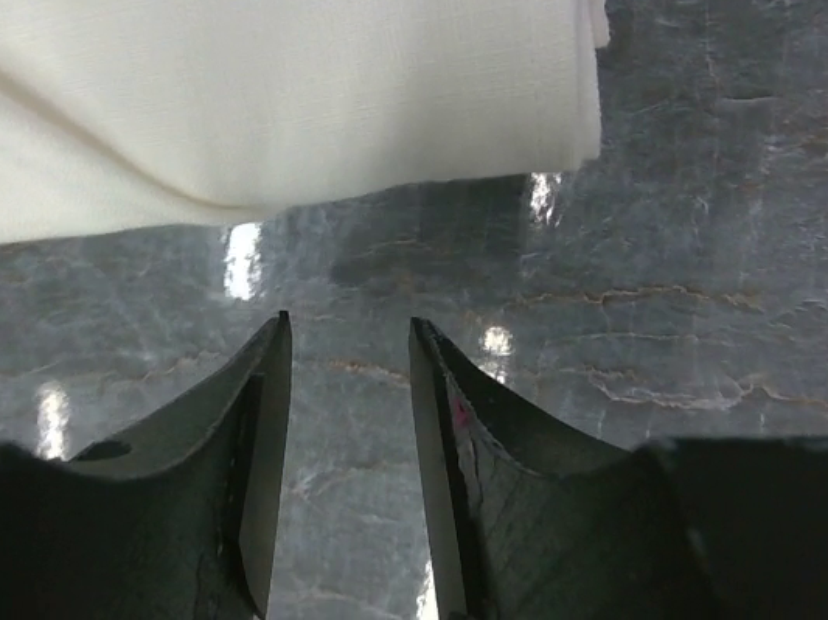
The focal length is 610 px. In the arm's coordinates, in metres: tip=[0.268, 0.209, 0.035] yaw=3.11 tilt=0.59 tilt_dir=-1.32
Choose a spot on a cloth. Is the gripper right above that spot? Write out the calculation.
Cloth: at (103, 53)
Where the gripper would land: (366, 297)
Offset right in the image ~ -0.051 m
Offset up in the image ~ 0.065 m
Image right, in the arm's axes = (cos(yaw), sin(yaw)) = (cos(3.11), sin(3.11)) = (-1.000, 0.032)
Image up, in the arm's axes = (-sin(yaw), cos(yaw)) = (-0.032, -1.000)
Move = offset right * image right + offset up * image up = -0.051 * (-1.000, 0.032) + 0.065 * (-0.032, -1.000) = (0.049, -0.067) m
Goal = tip + move = (0.268, 0.209) + (0.049, -0.067) = (0.317, 0.142) m
Distance to move = sqrt(0.049**2 + (-0.067)**2) = 0.083 m
Lined up (within 0.02 m)? 0.083 >= 0.02, so no
